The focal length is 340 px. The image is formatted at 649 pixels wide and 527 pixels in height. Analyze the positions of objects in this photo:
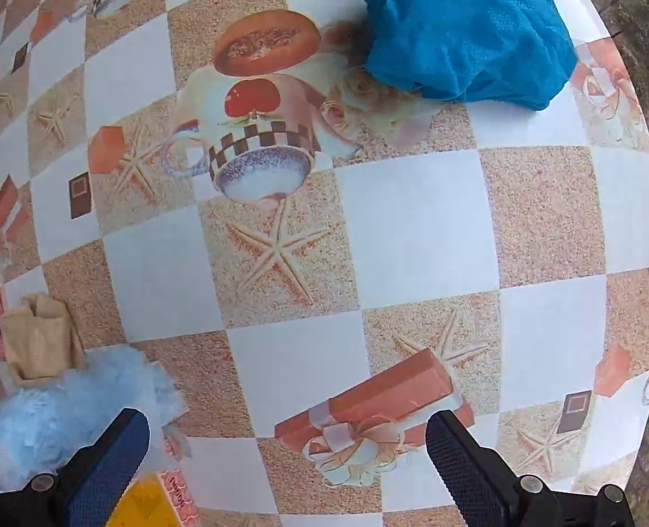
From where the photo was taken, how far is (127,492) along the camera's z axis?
0.401ft

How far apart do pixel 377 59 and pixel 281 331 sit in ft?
0.405

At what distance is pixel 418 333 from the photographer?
0.484ft

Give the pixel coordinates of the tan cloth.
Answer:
[40, 341]

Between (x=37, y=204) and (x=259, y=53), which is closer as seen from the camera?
(x=259, y=53)

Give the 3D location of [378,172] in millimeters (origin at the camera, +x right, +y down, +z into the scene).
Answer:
(24, -40, 142)

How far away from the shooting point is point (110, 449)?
6.9 centimetres

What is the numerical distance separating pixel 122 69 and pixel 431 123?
0.563 feet

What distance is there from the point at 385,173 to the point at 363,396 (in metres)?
0.104

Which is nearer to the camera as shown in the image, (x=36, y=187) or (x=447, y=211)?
(x=447, y=211)

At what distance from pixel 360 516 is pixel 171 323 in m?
0.161

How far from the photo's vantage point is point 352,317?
15.0 cm

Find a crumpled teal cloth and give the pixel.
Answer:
(469, 24)

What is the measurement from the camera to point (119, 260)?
6.36 inches

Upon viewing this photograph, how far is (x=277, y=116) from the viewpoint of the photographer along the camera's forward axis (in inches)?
5.67

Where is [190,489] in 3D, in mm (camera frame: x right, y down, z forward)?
(-88, 150, 176)

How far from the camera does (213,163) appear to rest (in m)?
0.150

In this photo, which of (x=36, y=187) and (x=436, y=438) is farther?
(x=36, y=187)

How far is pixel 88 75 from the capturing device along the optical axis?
0.151 m
